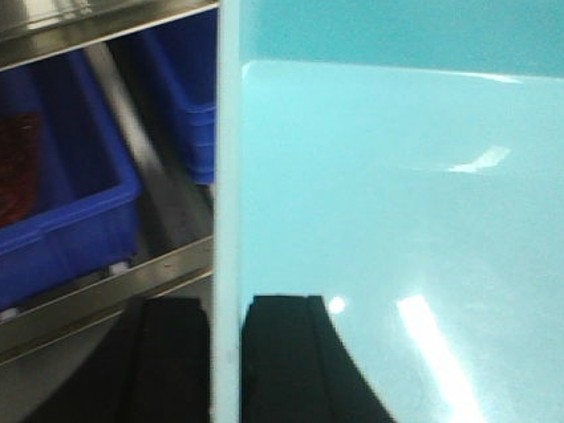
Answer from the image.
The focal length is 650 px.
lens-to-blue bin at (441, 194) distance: 22.5 centimetres
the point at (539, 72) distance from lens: 24.8 centimetres
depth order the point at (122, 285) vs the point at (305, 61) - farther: the point at (122, 285)
